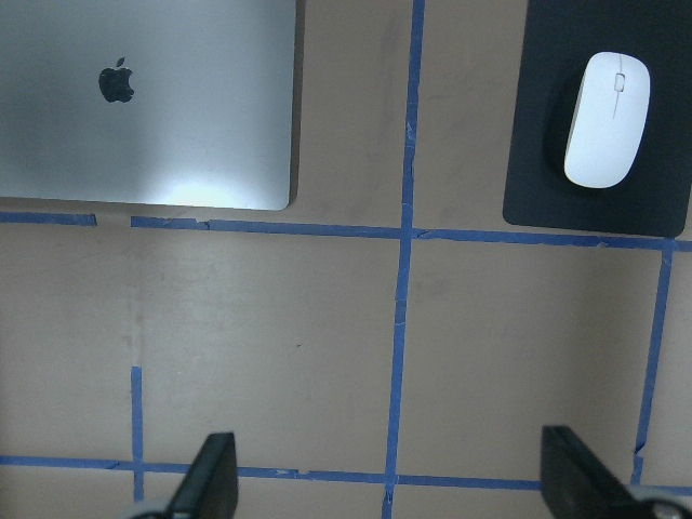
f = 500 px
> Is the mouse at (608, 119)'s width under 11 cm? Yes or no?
yes
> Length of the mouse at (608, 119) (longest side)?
111 mm
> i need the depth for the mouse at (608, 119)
415 mm
